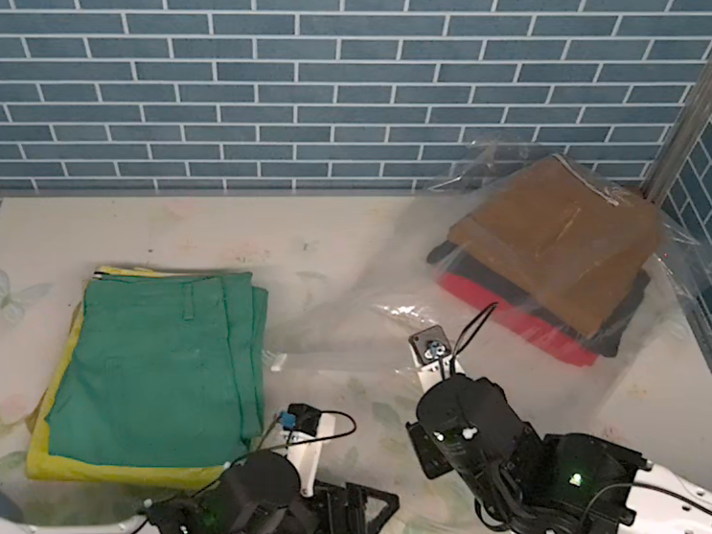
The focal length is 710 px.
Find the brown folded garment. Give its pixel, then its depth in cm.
(553, 231), 107.6 cm
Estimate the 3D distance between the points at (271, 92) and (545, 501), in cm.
75.9
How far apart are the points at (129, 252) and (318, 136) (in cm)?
36.7
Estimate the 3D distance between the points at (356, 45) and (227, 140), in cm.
27.4
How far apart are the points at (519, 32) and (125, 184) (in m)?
0.699
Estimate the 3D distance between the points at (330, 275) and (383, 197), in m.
0.215
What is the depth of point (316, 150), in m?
1.204
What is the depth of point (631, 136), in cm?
118.9
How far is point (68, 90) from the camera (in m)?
1.107
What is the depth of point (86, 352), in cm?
92.2
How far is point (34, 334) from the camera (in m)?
1.054
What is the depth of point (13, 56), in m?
1.055
